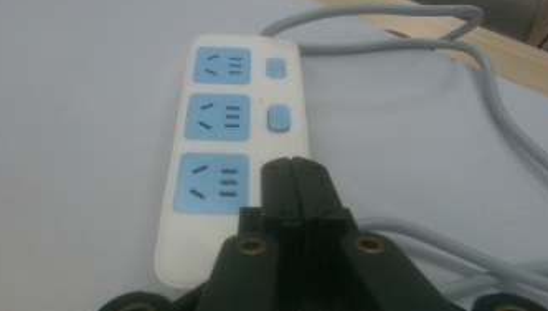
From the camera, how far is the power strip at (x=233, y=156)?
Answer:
approx. 7.1 in
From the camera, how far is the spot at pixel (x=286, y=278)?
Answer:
approx. 3.1 in
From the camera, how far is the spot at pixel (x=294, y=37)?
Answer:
approx. 11.3 in
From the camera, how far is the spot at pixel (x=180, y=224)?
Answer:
approx. 6.2 in
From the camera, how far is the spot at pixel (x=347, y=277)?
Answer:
approx. 2.7 in
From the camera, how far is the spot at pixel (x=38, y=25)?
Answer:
approx. 10.7 in
